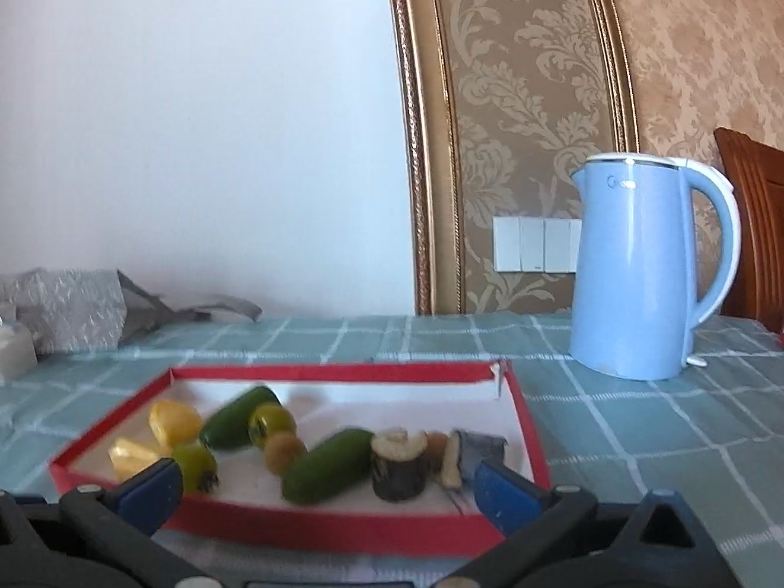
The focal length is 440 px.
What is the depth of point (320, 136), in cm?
74.8
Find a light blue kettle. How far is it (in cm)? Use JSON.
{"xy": [636, 309], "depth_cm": 37.0}
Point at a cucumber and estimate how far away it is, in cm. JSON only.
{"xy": [336, 465], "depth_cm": 26.4}
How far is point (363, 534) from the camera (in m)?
0.206
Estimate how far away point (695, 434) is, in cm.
26.7
